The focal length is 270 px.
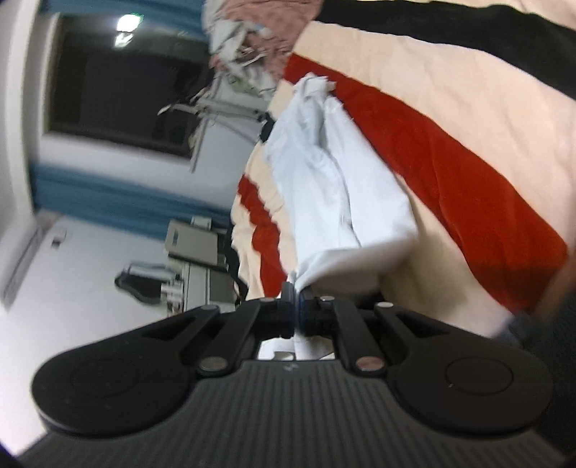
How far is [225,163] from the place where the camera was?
212.2 cm

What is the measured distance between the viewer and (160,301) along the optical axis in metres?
1.783

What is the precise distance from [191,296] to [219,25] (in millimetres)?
1603

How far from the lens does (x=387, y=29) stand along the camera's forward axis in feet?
1.211

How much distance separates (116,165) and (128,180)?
179 mm

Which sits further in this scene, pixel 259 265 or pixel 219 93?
pixel 219 93

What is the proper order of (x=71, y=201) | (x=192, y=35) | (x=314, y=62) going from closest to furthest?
(x=314, y=62) → (x=192, y=35) → (x=71, y=201)

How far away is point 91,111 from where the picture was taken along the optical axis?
1.623 metres

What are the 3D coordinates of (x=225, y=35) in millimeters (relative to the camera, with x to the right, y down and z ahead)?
(-342, -955, 1088)

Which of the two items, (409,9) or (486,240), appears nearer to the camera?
(486,240)

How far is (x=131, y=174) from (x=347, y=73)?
2158mm

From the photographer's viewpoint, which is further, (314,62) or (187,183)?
(187,183)

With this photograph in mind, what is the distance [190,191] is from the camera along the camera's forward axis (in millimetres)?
2238

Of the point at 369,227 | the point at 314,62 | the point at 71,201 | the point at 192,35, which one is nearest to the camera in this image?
the point at 369,227

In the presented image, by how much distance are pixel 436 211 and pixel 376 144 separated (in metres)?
0.143

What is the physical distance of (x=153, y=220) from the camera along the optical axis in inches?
86.16

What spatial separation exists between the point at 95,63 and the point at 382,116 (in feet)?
7.457

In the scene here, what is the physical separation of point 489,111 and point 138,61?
7.283ft

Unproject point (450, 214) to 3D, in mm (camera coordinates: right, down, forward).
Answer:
(157, -8, 233)

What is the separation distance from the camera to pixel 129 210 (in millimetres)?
2061

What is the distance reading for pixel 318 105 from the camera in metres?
0.482

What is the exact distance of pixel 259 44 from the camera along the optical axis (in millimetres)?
1129

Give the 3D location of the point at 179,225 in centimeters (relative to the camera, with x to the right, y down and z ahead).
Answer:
(-78.4, 1.6, 174.1)
